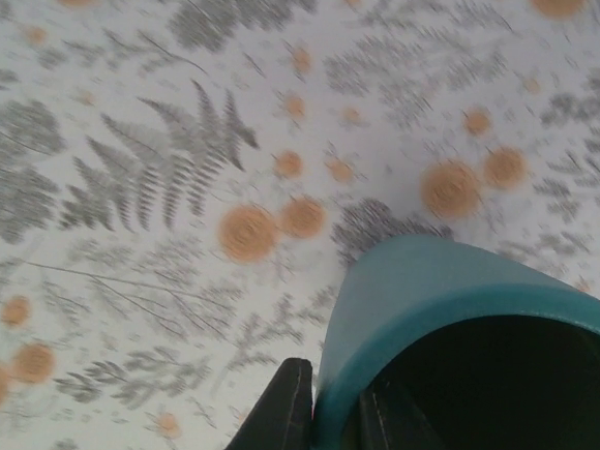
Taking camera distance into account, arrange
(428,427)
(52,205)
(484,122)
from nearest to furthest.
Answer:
(428,427) → (484,122) → (52,205)

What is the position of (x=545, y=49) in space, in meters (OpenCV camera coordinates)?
(0.179, -0.129, 0.309)

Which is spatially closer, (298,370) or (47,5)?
(298,370)

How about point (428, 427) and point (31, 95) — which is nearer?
point (428, 427)

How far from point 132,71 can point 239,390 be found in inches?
9.62

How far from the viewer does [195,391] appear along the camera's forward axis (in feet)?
1.016

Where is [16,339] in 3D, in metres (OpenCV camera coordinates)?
(-0.200, 0.081, 0.327)

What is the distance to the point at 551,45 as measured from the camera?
0.309 meters

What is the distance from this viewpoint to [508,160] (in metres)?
0.304

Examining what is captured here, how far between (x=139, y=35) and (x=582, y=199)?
34.6 centimetres

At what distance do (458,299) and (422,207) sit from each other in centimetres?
23.8

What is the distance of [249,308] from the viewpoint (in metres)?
0.312

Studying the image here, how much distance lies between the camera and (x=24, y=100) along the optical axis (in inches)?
13.60

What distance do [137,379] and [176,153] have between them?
0.526 ft

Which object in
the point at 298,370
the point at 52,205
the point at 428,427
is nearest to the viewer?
the point at 428,427

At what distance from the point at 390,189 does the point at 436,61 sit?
3.98 inches

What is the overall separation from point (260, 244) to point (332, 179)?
6.9 centimetres

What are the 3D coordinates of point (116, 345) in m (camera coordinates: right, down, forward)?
(-0.127, 0.084, 0.319)

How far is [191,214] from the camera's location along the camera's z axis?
1.060ft

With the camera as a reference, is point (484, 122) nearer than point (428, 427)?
No

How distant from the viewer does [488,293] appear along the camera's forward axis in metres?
0.077

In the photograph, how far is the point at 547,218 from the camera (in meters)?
0.297

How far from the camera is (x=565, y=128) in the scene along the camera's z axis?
30.2 cm
